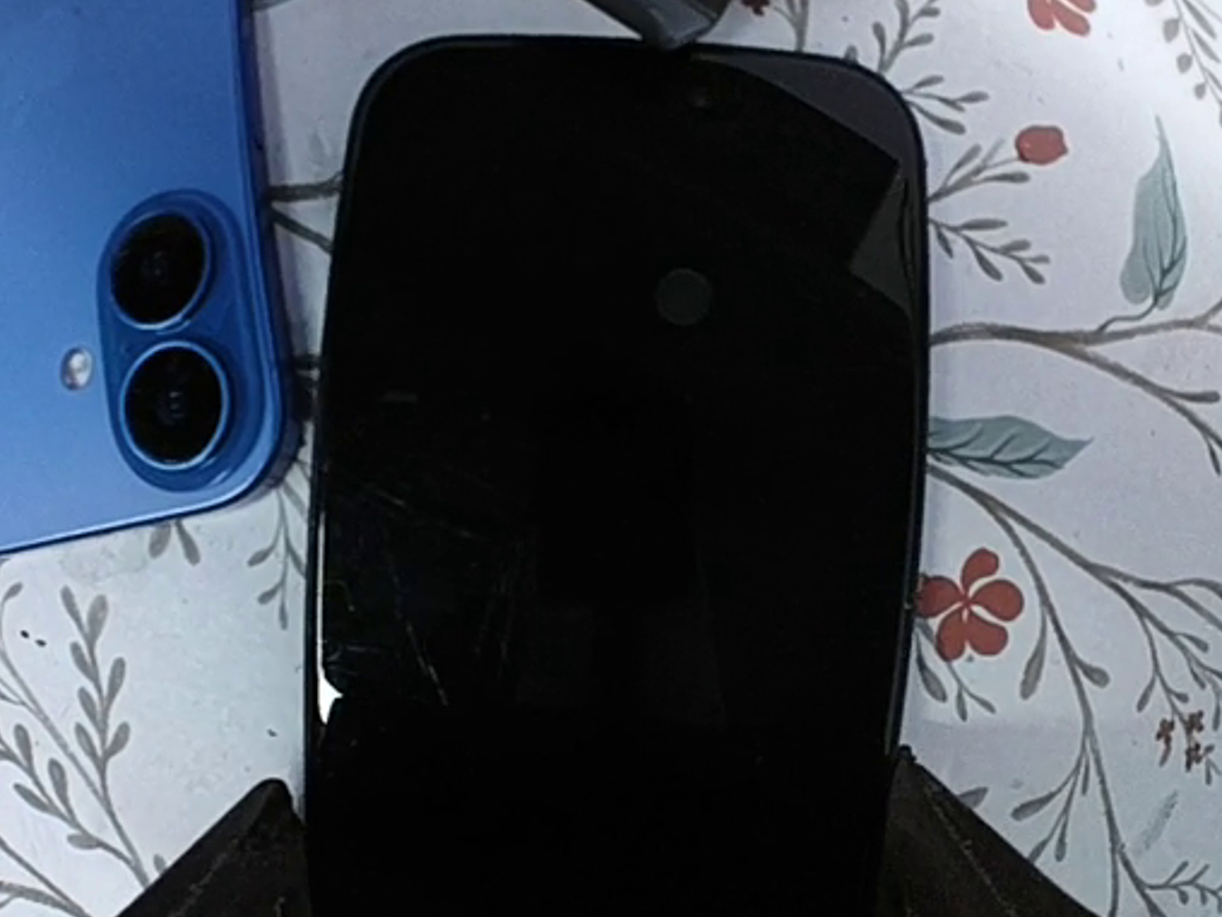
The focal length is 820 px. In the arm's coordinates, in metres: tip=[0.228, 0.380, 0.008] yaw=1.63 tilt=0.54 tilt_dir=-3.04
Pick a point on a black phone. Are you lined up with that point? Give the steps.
Black phone: pixel (629, 318)
Where the gripper would land: (591, 823)
Gap right in the picture ≈ 0.007 m
Gap up in the picture ≈ 0.062 m
Picture right, in the arm's axes = (cos(yaw), sin(yaw)) = (cos(1.63), sin(1.63)) = (-0.059, 0.998)
Picture up, in the arm's axes = (-sin(yaw), cos(yaw)) = (-0.998, -0.059)
Move = gap right × picture right + gap up × picture up = 0.007 × (-0.059, 0.998) + 0.062 × (-0.998, -0.059) = (-0.062, 0.003) m
Goal = tip + move = (0.228, 0.380) + (-0.062, 0.003) = (0.166, 0.383) m
Distance to move = √((-0.062)² + 0.003²) = 0.062 m
Lined up (within 0.02 m)? 0.062 ≥ 0.02, so no
